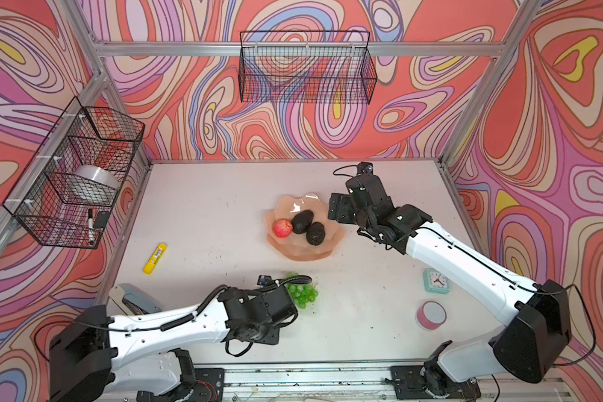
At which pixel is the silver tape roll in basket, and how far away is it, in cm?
(101, 180), 75.5 cm
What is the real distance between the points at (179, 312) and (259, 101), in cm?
78.7
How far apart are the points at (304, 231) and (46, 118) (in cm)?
74.1
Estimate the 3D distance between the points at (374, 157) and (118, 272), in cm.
100.7
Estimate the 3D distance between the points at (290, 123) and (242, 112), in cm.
18.0
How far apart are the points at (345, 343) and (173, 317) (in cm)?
52.4
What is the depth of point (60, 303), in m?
0.787
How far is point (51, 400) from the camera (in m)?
0.413
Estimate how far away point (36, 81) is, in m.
0.721
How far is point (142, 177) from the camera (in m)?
1.239
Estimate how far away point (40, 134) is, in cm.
72.3
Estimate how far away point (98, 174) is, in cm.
75.2
